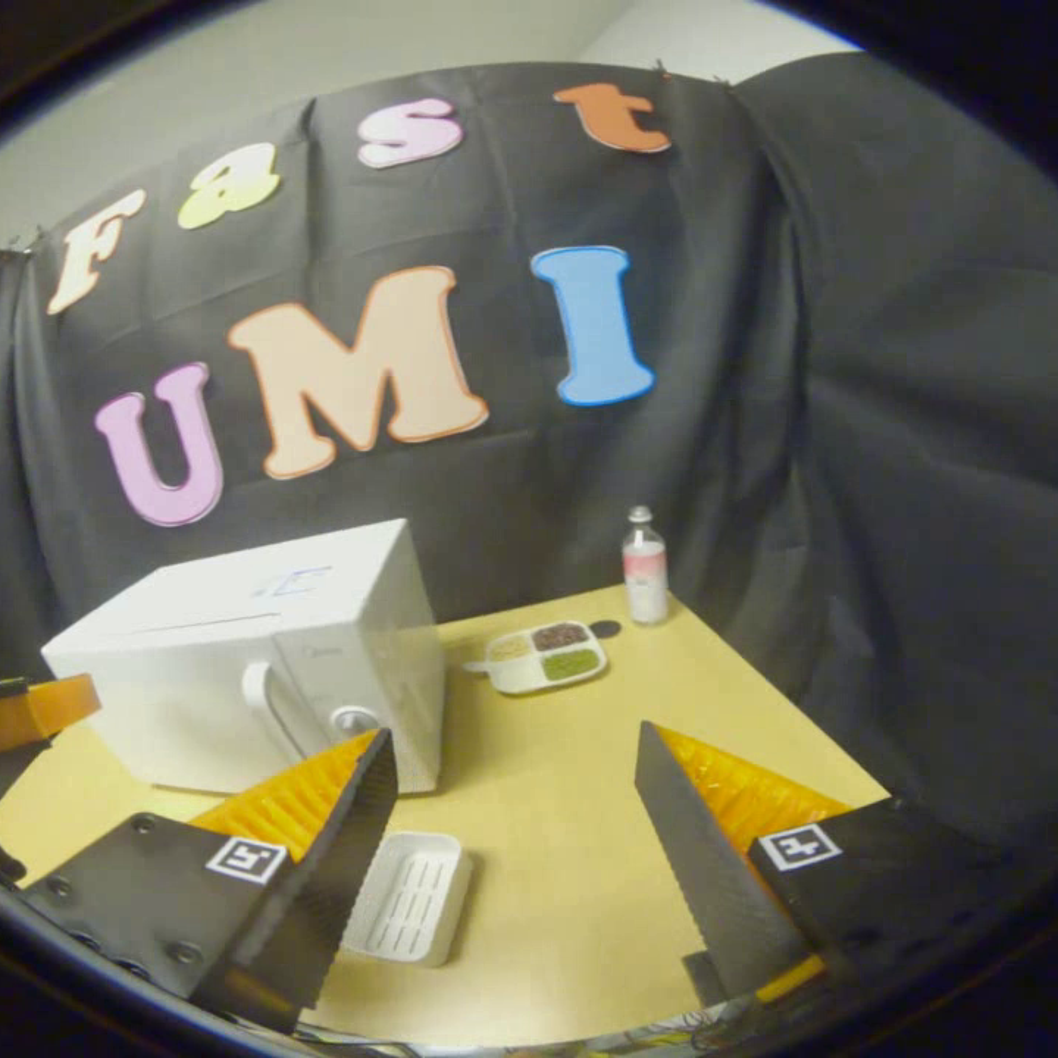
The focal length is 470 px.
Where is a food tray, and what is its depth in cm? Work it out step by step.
Pixel: (548, 656)
Endpoints: (483, 672), (599, 643)
Size in pixels = sqrt((599 - 483)**2 + (672 - 643)**2) = 120 px
Physical size ~ 16.3 cm
Depth = focal length * physical size / size in pixels = 470 * 16.3 / 120 = 63.8 cm
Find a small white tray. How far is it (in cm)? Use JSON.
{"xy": [412, 894], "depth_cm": 27.5}
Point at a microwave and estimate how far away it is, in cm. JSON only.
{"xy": [262, 651], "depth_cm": 32.6}
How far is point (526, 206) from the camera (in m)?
0.561
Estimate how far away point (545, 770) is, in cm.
41.9
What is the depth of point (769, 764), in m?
0.340
